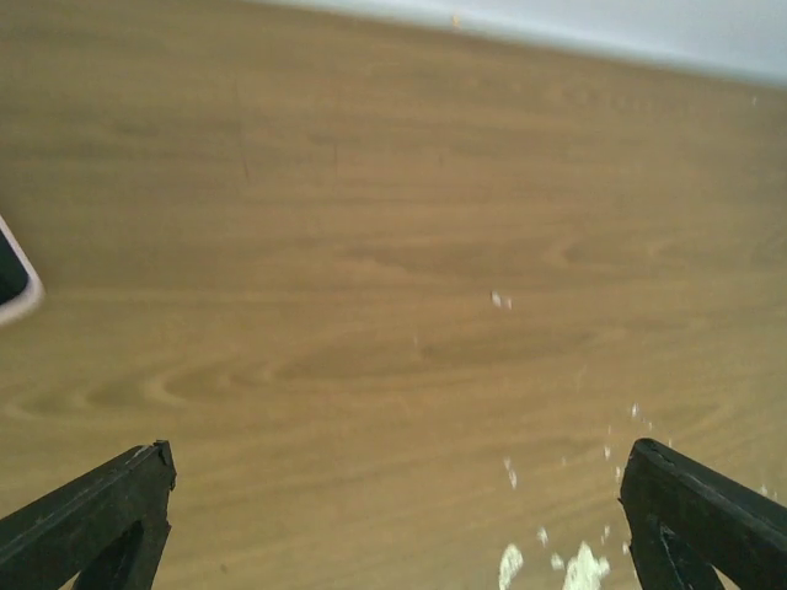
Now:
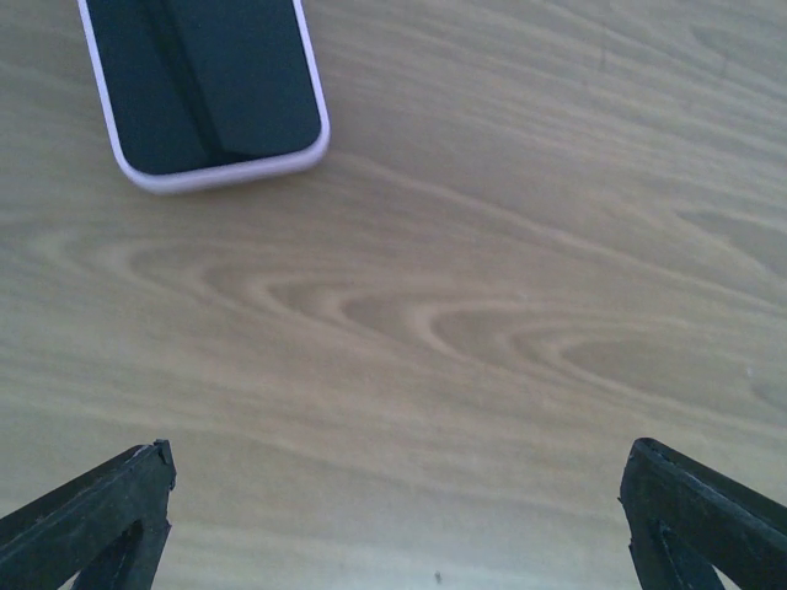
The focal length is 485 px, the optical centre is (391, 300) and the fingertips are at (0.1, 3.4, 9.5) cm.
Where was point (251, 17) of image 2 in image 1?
out of view
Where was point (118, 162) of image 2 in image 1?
out of view
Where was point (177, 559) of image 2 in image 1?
out of view
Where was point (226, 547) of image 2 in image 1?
out of view
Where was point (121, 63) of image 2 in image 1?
out of view
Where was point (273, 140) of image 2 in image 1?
out of view
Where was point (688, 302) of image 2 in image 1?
[357, 309]
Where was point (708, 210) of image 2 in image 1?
[354, 247]
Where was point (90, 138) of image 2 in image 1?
out of view
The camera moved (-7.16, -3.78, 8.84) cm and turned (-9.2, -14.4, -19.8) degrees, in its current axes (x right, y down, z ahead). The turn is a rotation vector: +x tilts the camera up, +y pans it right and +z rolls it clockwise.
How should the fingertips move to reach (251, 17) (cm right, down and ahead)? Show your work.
Same point in image 1: out of view, so can't triangulate
Depth ~ 17.5 cm
Right of the camera = (x - centre x) * depth / focal length = (251 - 391) * 17.5 / 485 = -5.1 cm
Down from the camera = (y - centre y) * depth / focal length = (17 - 300) * 17.5 / 485 = -10.2 cm
From the fingertips = (right, down, depth) - fingertips = (-5.1, -10.2, 17.5) - (0.1, 3.4, 9.5) = (-5.2, -13.6, 8.0) cm
Is that point where the fingertips would close? no
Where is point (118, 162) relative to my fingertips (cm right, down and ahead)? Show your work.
Same point in image 1: out of view, so can't triangulate
Depth ~ 16.4 cm
Right of the camera ~ -9.4 cm
Down from the camera ~ -4.7 cm
From the fingertips = (right, down, depth) - fingertips = (-9.4, -4.7, 16.4) - (0.1, 3.4, 9.5) = (-9.5, -8.1, 6.9) cm
Is that point where the fingertips would close? no
